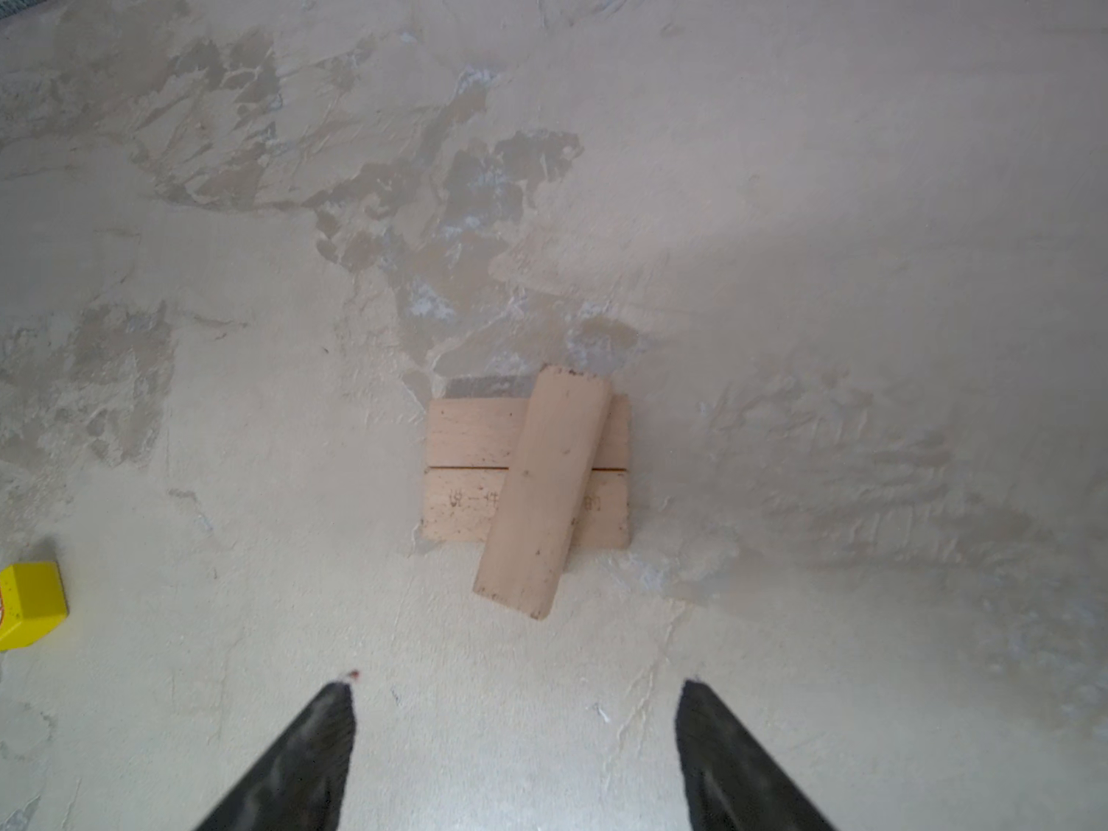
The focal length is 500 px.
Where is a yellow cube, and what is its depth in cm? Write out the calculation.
Location: (20, 608)
Edge pixels: (11, 565), (27, 646)
Span in pixels = √((27 − 11)² + (646 − 565)²) = 83 px
Real span ≈ 3.7 cm
Distance = focal length × real span / span in pixels = 500 × 3.7 / 83 = 22.3 cm
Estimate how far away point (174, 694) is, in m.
0.219
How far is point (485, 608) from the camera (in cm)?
18.9
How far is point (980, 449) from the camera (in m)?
0.155
